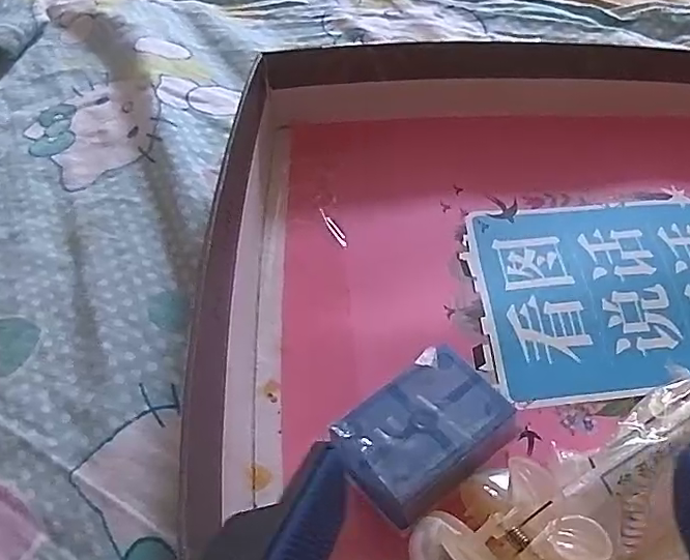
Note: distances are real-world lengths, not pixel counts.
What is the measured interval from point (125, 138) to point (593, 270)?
216 millimetres

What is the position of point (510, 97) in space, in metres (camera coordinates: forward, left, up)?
(0.269, -0.071, 0.082)

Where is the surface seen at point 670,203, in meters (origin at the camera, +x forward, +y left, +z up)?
(0.232, -0.129, 0.032)

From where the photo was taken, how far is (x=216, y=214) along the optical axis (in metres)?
0.196

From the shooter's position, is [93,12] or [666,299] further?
[93,12]

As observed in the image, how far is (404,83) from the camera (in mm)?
265

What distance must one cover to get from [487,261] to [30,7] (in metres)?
0.369

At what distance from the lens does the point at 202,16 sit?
1.191 feet

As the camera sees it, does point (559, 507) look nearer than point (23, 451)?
Yes

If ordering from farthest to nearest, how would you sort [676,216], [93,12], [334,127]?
[93,12]
[334,127]
[676,216]

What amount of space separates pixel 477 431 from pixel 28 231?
212mm

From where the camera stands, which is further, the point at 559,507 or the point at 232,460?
the point at 232,460

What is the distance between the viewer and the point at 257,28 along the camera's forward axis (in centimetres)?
35.3

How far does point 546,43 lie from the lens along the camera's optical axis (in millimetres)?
253

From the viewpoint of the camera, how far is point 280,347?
207mm

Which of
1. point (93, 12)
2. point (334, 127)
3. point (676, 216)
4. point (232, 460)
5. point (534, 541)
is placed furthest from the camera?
point (93, 12)

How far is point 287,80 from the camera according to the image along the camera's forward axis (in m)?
0.262

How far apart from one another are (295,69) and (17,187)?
147 mm

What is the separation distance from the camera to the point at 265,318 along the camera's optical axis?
0.214m

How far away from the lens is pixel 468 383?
164 millimetres

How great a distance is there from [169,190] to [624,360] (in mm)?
184

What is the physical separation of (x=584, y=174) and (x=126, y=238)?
18.7 centimetres

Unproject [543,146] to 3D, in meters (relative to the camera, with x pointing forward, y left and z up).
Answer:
(0.260, -0.083, 0.058)
